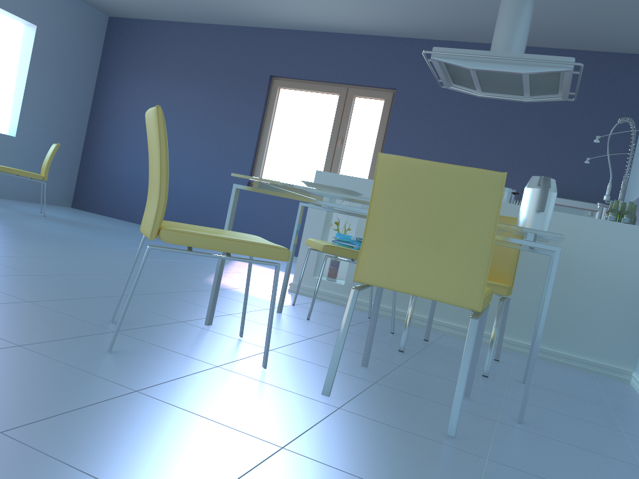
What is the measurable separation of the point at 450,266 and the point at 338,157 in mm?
4503

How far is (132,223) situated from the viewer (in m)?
6.66

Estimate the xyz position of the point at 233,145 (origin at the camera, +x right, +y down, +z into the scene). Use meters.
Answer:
(-0.99, -1.07, 6.31)

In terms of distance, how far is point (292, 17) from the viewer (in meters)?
5.74

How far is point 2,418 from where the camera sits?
1.02m

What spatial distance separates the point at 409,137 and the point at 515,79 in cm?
225

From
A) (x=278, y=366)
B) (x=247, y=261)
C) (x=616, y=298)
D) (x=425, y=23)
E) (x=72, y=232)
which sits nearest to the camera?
(x=247, y=261)

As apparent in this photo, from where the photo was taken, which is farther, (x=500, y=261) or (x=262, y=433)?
(x=500, y=261)

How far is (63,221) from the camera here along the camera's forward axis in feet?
16.6

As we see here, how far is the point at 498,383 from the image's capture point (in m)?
2.19

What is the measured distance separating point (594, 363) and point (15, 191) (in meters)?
6.16

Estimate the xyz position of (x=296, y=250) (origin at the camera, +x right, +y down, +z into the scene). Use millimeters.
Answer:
(-245, 118, 5959)

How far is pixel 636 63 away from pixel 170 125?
4.92m

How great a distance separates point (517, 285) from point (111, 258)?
2.38 m

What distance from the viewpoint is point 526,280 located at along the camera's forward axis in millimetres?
3038

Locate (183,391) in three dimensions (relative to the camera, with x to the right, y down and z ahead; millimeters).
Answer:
(-333, 374, 1357)

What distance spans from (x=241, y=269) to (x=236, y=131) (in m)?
2.53

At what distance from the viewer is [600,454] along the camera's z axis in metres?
1.56

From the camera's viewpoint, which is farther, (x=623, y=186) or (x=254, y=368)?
(x=623, y=186)

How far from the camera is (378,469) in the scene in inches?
45.1

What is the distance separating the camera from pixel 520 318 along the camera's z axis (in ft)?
9.97

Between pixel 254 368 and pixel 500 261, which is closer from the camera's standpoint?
pixel 254 368

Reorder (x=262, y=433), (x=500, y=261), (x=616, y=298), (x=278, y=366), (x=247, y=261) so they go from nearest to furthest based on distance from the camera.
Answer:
1. (x=262, y=433)
2. (x=247, y=261)
3. (x=278, y=366)
4. (x=500, y=261)
5. (x=616, y=298)
